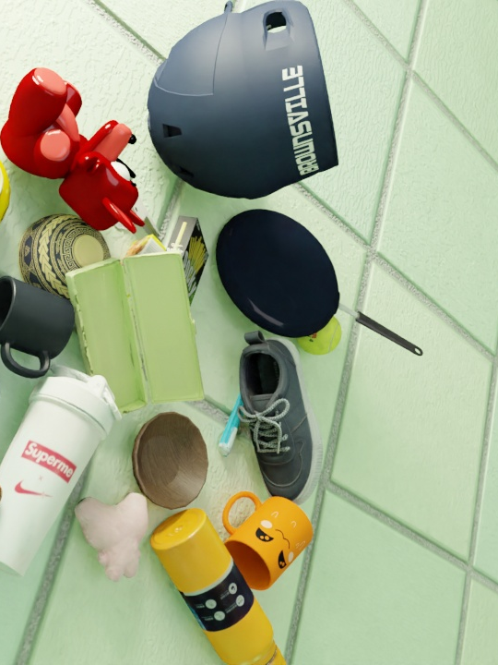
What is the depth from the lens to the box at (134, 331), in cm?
96.3
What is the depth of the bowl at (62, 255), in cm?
96.7
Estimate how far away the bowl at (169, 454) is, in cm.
102.8
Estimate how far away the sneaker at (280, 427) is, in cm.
110.6
